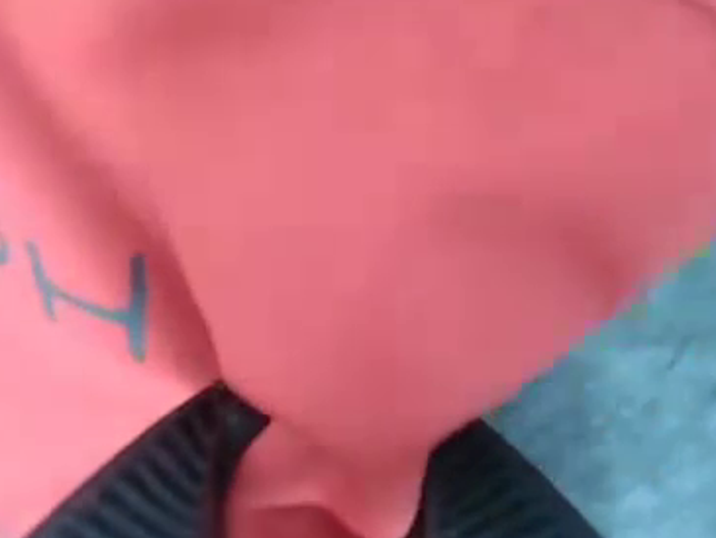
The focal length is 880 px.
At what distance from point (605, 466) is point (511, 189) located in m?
0.055

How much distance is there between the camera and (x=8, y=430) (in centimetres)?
14.3

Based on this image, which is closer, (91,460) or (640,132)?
(640,132)

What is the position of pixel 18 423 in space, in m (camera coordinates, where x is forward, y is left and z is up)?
(0.142, 0.054, -0.024)

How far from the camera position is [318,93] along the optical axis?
0.115 meters

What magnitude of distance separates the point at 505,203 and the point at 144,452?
5.5cm

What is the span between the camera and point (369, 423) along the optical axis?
0.123 m

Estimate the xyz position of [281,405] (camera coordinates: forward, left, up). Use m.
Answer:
(0.126, 0.011, -0.019)

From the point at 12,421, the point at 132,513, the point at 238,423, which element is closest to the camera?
the point at 132,513

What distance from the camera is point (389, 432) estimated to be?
4.81 inches

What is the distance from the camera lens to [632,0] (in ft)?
0.349

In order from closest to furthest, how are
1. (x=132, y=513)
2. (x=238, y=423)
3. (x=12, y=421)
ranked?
1. (x=132, y=513)
2. (x=238, y=423)
3. (x=12, y=421)

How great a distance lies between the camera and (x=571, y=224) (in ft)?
0.378

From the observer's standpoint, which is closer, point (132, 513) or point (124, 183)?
point (132, 513)

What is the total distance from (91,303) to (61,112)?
0.028 m

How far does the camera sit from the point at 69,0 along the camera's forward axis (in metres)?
0.116

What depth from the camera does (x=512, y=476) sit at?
0.109 metres

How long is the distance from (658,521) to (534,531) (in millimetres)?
55

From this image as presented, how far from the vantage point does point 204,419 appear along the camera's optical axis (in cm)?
11.9

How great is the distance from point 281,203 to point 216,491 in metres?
0.038

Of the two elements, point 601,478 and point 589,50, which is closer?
point 589,50

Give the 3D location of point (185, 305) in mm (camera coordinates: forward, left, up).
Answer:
(130, 25, -5)

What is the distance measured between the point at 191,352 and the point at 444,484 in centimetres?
4.5
